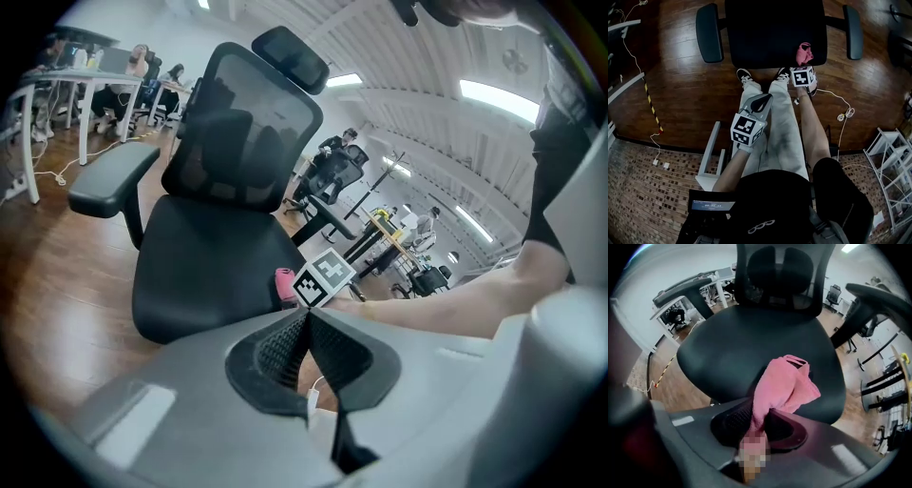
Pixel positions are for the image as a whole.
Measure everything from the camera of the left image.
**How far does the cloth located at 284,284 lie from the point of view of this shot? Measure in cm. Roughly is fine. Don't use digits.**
Thirty-six centimetres.

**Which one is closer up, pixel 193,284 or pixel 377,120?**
Pixel 193,284.

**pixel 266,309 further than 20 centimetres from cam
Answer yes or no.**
Yes.

